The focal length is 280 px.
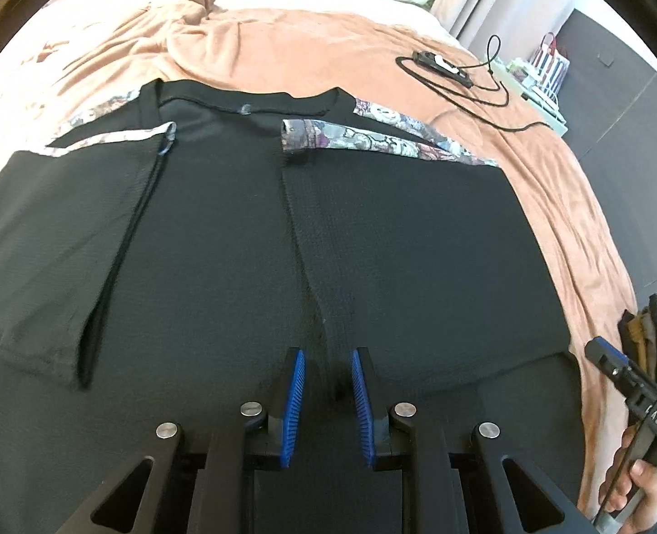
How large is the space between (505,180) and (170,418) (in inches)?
12.89

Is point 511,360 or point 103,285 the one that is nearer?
point 103,285

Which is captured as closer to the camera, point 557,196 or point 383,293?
point 383,293

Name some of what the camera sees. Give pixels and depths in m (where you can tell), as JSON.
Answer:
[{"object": "rust-orange blanket", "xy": [564, 222]}, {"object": "black shirt", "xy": [324, 250], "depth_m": 0.156}]

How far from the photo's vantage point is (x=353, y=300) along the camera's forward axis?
146 millimetres

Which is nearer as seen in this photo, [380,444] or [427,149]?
[380,444]

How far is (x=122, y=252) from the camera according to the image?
0.427ft

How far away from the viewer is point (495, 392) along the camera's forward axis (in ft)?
0.46

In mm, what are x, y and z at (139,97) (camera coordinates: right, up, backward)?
(-171, 160, -178)

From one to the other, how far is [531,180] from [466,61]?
36.5 cm

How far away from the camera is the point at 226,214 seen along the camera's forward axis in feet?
0.51

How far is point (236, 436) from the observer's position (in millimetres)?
62

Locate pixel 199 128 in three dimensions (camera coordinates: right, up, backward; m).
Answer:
(-0.102, 0.111, -0.186)

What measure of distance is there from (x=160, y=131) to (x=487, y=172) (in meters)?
0.29

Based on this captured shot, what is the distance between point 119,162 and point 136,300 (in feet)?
0.36

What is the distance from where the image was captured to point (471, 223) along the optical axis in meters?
0.19

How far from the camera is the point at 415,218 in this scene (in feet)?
0.59

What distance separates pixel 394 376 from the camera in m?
0.13
